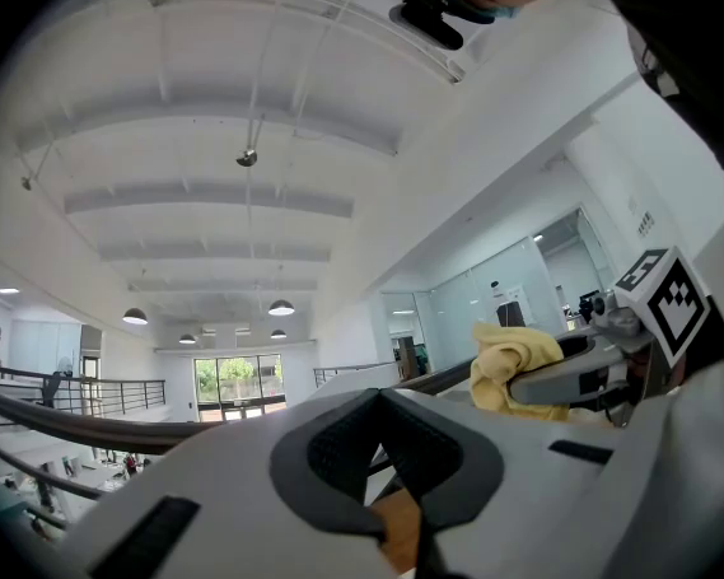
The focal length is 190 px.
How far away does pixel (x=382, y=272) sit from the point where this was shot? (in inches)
Roughly 102.9 inches.
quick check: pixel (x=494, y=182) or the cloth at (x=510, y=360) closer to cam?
The cloth at (x=510, y=360) is the nearer one.
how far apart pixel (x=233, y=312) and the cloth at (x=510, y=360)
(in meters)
~6.487 meters
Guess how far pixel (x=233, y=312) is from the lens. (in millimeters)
Roughly 5209 millimeters from the viewpoint.
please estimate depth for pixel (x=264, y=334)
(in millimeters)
I'd estimate 5510 millimeters.
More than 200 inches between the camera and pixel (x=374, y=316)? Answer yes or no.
no
